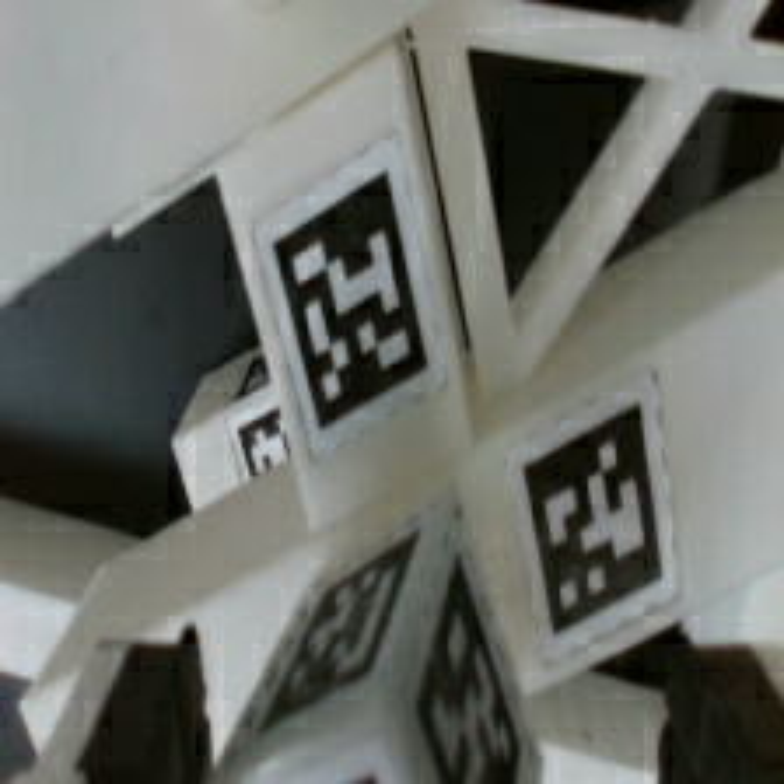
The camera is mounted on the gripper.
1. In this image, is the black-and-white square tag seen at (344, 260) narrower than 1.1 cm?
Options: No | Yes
No
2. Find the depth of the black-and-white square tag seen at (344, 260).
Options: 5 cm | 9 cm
9 cm
